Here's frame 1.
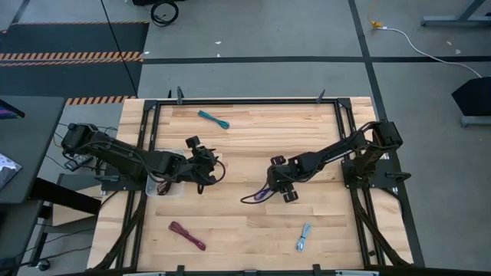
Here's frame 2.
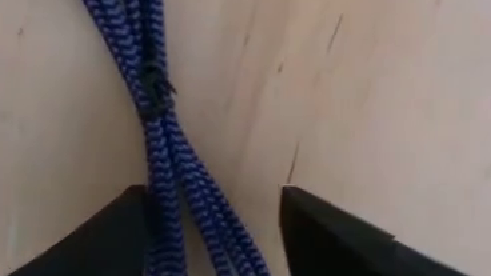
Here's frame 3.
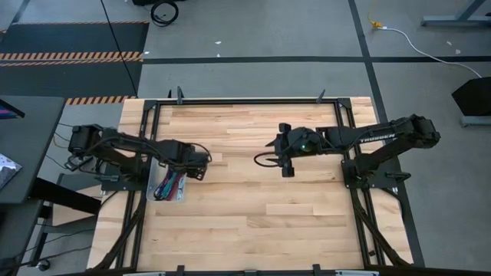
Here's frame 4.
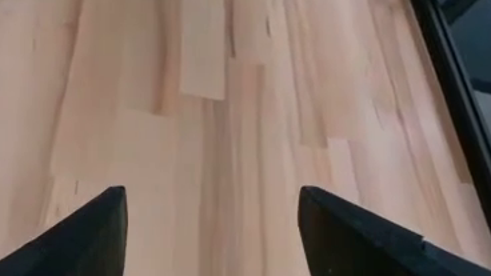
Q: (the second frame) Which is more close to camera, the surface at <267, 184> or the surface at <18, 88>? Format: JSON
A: {"estimate": "surface at <18, 88>"}
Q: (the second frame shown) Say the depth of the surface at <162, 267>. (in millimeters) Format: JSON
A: {"estimate_mm": 108}
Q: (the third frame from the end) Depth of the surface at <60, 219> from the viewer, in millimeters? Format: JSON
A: {"estimate_mm": 103}
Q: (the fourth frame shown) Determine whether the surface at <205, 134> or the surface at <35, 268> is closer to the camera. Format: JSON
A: {"estimate": "surface at <35, 268>"}
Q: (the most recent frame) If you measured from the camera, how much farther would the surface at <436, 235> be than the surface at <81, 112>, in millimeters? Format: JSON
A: {"estimate_mm": 80}
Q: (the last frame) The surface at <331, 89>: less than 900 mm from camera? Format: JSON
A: {"estimate": true}
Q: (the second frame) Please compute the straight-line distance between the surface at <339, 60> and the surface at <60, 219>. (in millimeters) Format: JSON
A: {"estimate_mm": 84}
